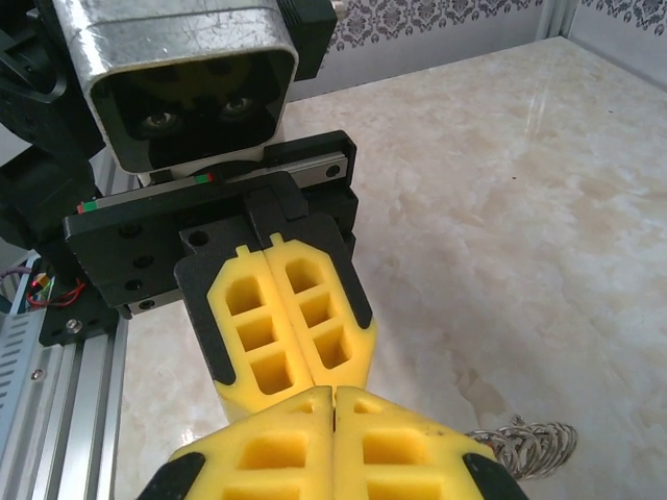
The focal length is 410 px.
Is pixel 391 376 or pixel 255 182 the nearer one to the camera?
pixel 255 182

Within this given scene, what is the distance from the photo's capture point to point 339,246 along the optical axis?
0.131m

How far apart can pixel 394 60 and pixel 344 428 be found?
741mm

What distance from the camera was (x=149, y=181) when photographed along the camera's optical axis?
0.447 ft

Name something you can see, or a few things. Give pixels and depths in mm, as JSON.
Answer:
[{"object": "short fringed stretch", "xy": [532, 447], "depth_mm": 278}]

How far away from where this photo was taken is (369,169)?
506 millimetres

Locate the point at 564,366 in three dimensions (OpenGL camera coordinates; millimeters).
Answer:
(178, -86, -314)

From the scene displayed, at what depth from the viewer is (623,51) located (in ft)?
2.039

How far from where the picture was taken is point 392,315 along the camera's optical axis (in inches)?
14.30

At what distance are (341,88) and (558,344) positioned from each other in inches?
22.03

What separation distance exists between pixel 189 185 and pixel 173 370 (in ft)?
0.880

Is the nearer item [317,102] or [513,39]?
[317,102]

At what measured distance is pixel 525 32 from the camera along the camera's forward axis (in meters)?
0.734

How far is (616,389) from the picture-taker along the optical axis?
29.7cm

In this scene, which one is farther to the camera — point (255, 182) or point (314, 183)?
point (314, 183)

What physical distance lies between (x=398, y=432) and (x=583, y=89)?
2.155 feet

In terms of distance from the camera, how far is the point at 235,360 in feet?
0.365

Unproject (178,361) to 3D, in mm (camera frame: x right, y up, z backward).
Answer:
(-136, -94, -357)
